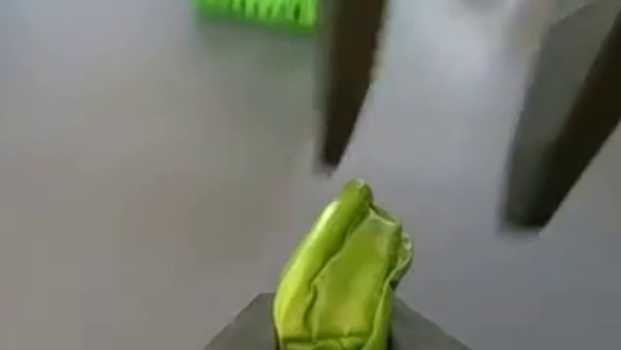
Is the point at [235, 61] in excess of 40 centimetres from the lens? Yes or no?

No

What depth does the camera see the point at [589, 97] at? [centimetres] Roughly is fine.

11 centimetres

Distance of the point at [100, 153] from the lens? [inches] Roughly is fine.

10 inches

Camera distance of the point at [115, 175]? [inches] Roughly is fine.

10 inches

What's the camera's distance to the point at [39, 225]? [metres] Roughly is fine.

0.22 metres

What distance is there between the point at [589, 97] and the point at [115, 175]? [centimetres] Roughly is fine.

18 centimetres

